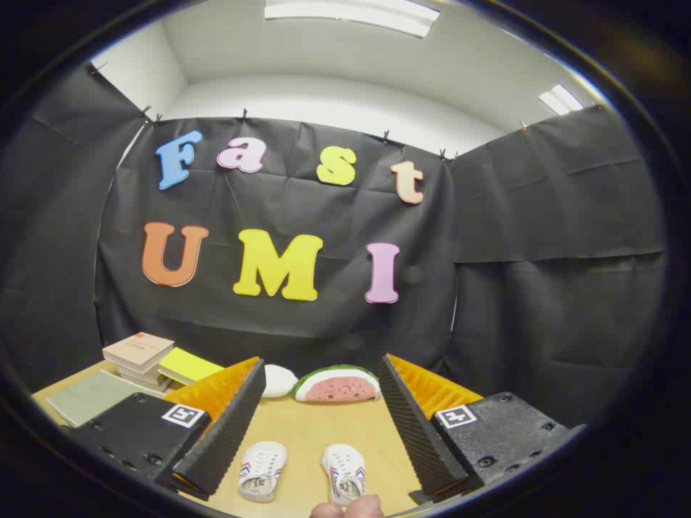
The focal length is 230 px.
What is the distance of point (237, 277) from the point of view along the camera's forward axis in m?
0.816

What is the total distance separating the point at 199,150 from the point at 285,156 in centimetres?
44.3

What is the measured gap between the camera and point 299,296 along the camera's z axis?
87.1 centimetres

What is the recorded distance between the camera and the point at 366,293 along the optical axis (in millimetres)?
938

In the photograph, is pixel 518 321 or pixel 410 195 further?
pixel 410 195

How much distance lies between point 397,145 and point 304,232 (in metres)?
0.775

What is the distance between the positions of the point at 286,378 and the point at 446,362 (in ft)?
2.577

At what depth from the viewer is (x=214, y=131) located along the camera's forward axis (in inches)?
33.65

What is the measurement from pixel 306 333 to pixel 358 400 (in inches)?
14.36

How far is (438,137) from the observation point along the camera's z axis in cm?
117.9

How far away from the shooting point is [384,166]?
3.468ft

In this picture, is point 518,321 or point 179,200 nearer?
point 518,321

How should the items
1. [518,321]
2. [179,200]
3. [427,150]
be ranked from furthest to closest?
[427,150] > [179,200] > [518,321]

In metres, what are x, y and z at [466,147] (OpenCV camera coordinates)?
(0.835, -0.861, 1.223)

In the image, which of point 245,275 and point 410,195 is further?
point 410,195

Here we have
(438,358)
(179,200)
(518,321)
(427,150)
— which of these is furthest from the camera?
(427,150)

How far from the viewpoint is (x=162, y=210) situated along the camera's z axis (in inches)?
29.60

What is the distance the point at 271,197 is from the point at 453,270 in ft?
3.003

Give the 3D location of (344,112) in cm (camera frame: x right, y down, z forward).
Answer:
(1.6, -95.1, 105.8)

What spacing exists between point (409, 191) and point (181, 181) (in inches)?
42.34

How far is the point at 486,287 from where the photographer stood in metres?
0.857

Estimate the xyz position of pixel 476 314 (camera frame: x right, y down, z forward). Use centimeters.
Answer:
(58.4, 27.5, 88.0)

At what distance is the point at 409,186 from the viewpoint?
41.81 inches
